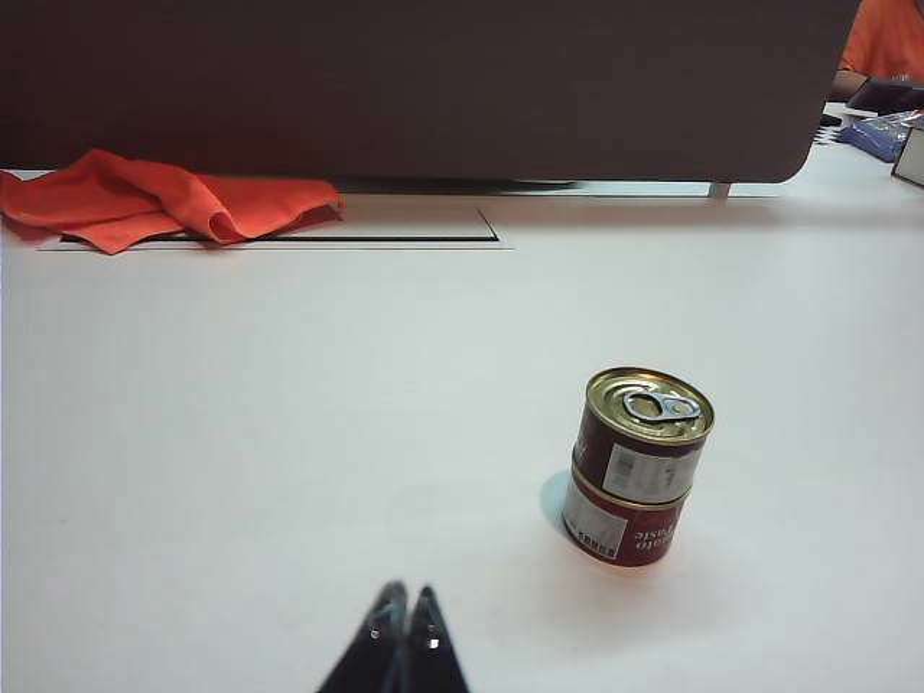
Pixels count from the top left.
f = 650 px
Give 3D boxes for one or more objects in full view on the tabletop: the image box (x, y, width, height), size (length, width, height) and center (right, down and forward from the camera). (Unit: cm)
1. tomato paste can: [563, 466, 124, 100]; [4.9, 1.4, 3.4]; [6.9, 8.2, 29.3] cm

